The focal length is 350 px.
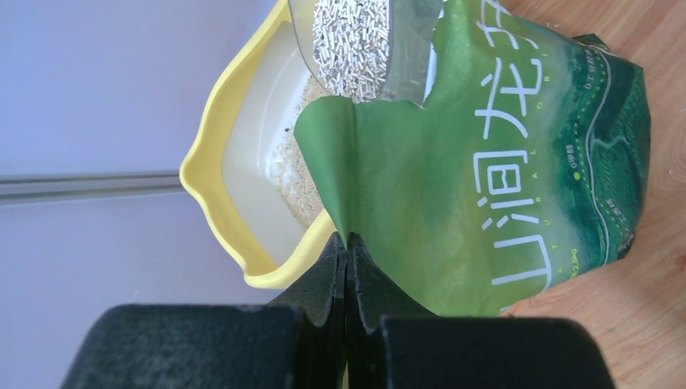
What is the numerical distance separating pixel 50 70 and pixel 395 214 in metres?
0.52

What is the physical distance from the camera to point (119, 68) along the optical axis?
0.49m

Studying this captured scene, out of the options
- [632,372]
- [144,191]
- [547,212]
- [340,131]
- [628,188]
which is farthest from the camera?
[144,191]

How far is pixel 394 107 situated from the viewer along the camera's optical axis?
0.519ft

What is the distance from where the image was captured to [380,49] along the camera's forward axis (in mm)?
171

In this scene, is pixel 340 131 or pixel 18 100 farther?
pixel 18 100

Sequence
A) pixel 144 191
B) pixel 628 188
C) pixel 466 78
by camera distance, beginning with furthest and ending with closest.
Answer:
1. pixel 144 191
2. pixel 628 188
3. pixel 466 78

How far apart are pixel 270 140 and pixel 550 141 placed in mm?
454

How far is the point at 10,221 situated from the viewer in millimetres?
459

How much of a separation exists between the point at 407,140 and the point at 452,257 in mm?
62

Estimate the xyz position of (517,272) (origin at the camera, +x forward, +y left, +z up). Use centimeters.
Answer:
(18.4, -8.9, -3.9)

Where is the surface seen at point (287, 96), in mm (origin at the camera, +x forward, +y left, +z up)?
(535, 95, 155)

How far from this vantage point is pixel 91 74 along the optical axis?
18.51 inches

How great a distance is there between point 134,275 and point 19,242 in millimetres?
139

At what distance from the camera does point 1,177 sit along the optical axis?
1.553 feet

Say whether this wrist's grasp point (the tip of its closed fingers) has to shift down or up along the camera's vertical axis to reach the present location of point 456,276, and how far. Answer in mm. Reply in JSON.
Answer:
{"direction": "down", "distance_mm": 21}

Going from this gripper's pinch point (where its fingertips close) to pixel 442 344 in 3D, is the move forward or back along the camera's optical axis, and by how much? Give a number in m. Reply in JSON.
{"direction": "back", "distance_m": 0.118}

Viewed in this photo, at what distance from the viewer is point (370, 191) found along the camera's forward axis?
0.15 m

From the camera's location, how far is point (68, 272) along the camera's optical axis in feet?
1.46

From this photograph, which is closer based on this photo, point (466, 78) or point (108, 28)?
point (466, 78)

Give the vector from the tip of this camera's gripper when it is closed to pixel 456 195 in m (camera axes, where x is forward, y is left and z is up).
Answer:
(0.025, -0.055, 0.019)

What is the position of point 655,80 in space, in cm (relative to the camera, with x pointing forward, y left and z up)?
(29.4, -26.1, 10.0)

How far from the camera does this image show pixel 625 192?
221 mm

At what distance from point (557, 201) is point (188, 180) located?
1.407 ft

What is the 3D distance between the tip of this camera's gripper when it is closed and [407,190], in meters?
0.04

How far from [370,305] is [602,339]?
0.37 metres

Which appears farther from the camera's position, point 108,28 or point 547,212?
point 108,28
